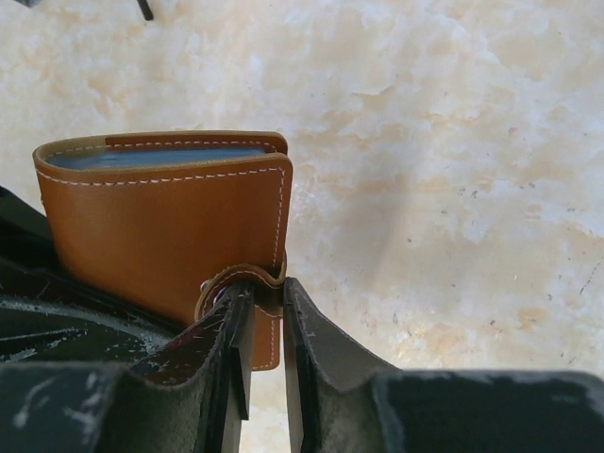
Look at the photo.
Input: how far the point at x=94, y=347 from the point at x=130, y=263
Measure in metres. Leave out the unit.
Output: 0.035
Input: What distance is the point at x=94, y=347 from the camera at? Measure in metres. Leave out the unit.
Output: 0.133
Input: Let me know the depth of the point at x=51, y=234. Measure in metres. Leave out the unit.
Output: 0.132
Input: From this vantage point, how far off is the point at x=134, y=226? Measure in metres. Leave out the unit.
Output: 0.116
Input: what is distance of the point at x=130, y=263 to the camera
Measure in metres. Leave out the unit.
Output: 0.124
